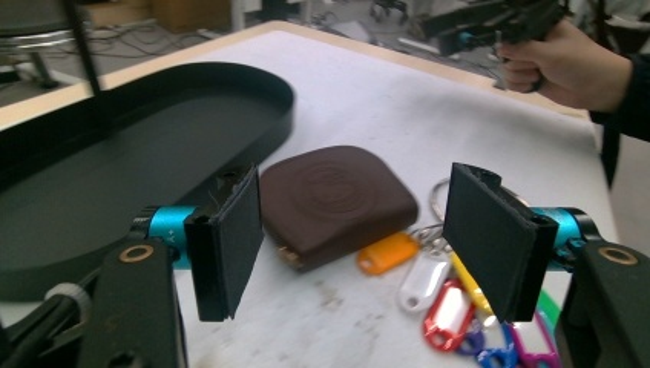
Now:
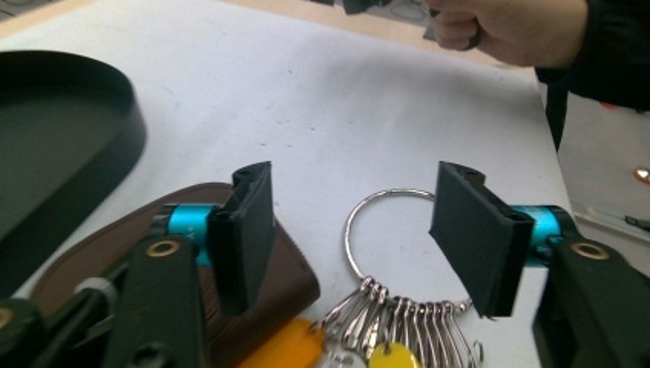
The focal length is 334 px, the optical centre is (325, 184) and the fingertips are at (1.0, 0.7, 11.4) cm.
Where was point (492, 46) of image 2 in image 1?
[551, 91]
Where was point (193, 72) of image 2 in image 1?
[320, 89]
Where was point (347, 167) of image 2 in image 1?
[431, 159]
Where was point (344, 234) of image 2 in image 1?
[430, 195]
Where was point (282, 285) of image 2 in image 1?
[392, 206]
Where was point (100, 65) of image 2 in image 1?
[269, 76]
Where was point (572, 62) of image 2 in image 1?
[618, 106]
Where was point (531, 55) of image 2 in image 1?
[583, 100]
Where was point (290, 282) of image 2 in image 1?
[398, 204]
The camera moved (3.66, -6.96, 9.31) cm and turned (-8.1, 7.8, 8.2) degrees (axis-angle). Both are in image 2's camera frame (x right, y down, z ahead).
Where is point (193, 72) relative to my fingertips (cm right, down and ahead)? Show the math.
Same point in image 1: (320, 89)
Lens distortion: small
Without the rotation = (320, 89) rotated by (8.1, -7.8, -8.2) degrees = (255, 39)
Shift in x = 255 − 193 = 62 px
Pixels from centre = 255 − 325 = -70 px
Depth = (focal length × move right − pixels from centre × move ahead) / shift = (334 × 3.66 − (-70) × 9.31) / 62 = (1222.44 − (-651.7)) / 62 = 1874.14 / 62 = 30.2 cm
Right of the camera = (x − centre x) × depth / focal length = (193 − 325) × 30.2 / 334 = -11.9 cm
Down from the camera = (y − centre y) × depth / focal length = (72 − 184) × 30.2 / 334 = -10.1 cm
From the fingertips = (right, down, depth) − fingertips = (-11.9, -10.1, 30.2) − (1.0, 0.7, 11.4) = (-12.9, -10.8, 18.8) cm
Is that point where the fingertips would close? no
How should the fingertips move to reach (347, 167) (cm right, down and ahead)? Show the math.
Same point in image 1: (431, 159)
Lens distortion: small
Without the rotation = (431, 159) rotated by (8.1, -7.8, -8.2) degrees = (377, 101)
Shift in y = 101 − 167 = -66 px
Pixels from centre = 101 − 184 = -83 px
Depth = (focal length × move down − pixels from centre × move ahead) / shift = (334 × (-6.96) − (-83) × 9.31) / (-66) = (-2324.64 − (-772.73)) / (-66) = -1551.91 / (-66) = 23.5 cm
Right of the camera = (x − centre x) × depth / focal length = (347 − 325) × 23.5 / 334 = 1.5 cm
Down from the camera = (y − centre y) × depth / focal length = (167 − 184) × 23.5 / 334 = -1.2 cm
From the fingertips = (right, down, depth) − fingertips = (1.5, -1.2, 23.5) − (1.0, 0.7, 11.4) = (0.5, -1.9, 12.1) cm
Is that point where the fingertips would close? no
